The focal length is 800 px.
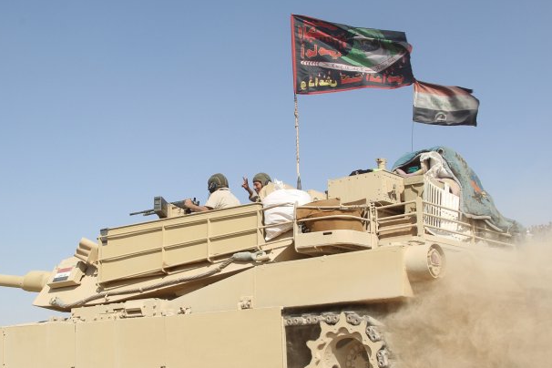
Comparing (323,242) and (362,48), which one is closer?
(323,242)

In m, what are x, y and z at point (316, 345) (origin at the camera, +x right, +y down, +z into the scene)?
(0.50, 1.99, 9.83)

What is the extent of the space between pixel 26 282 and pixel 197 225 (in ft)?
18.4

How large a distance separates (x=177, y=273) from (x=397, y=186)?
12.4 ft

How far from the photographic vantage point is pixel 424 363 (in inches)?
366

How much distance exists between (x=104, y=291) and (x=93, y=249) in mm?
1007

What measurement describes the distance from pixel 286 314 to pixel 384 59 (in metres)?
5.56

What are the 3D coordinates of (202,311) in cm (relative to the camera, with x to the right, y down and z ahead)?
(-106, 184, 1154)

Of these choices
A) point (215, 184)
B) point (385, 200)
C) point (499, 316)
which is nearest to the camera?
point (499, 316)

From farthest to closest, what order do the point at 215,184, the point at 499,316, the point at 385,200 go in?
the point at 215,184 > the point at 385,200 > the point at 499,316

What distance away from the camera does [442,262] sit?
31.2 ft

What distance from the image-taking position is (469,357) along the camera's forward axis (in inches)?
362

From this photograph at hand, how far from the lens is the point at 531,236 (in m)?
12.6

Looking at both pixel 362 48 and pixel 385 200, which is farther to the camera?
pixel 362 48

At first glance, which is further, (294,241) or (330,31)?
(330,31)

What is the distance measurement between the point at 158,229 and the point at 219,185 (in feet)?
4.31

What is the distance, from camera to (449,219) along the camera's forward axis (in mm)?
10796

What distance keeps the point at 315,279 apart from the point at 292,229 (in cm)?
121

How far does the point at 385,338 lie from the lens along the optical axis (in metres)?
9.42

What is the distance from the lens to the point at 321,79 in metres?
14.2

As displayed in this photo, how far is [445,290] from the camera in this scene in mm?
9416

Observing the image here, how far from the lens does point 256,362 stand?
1018cm

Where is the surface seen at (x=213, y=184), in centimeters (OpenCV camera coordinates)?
(-106, 1, 1355)
